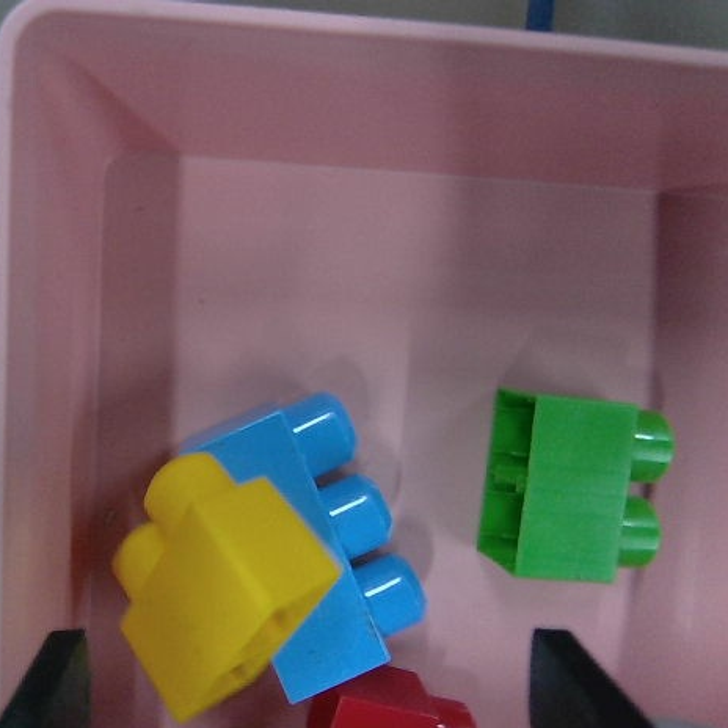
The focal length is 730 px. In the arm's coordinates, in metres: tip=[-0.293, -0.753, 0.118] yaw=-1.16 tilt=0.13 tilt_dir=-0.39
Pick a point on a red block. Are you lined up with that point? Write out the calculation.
Red block: pixel (397, 722)
Spot straight below the gripper: (294, 591)
Gap right in the image ≈ 0.042 m
Gap up in the image ≈ -0.065 m
Image right, in the arm's axes = (cos(yaw), sin(yaw)) = (cos(-1.16), sin(-1.16)) = (0.399, -0.917)
Image up, in the arm's axes = (-sin(yaw), cos(yaw)) = (0.917, 0.399)
Move = gap right × image right + gap up × image up = 0.042 × (0.399, -0.917) + (-0.065) × (0.917, 0.399) = (-0.043, -0.064) m
Goal = tip + move = (-0.293, -0.753) + (-0.043, -0.064) = (-0.336, -0.817) m
Length of the move = √((-0.043)² + (-0.064)²) = 0.077 m
Lined up (within 0.02 m)? 0.077 ≥ 0.02, so no
